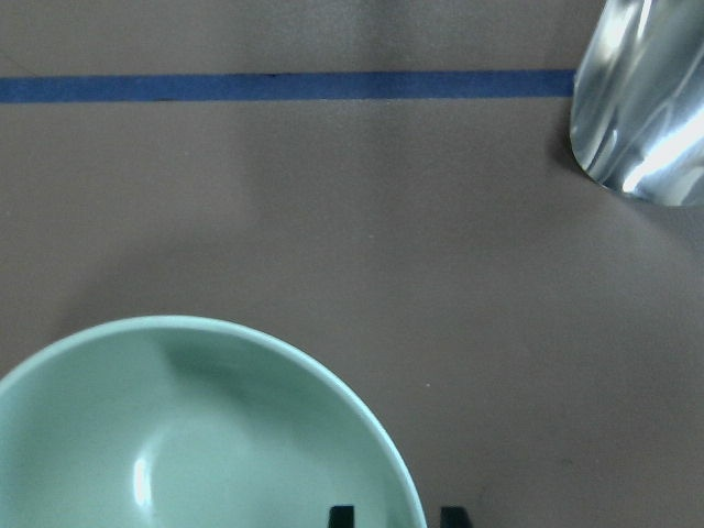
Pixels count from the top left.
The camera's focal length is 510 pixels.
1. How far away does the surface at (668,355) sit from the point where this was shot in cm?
18.4cm
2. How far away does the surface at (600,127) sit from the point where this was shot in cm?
17.4cm
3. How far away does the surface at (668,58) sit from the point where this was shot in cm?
16.7cm
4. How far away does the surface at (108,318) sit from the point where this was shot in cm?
19.1cm
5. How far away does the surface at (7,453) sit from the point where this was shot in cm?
15.2cm
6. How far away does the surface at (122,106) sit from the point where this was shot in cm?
19.1cm
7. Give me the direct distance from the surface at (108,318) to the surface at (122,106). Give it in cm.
8.0cm
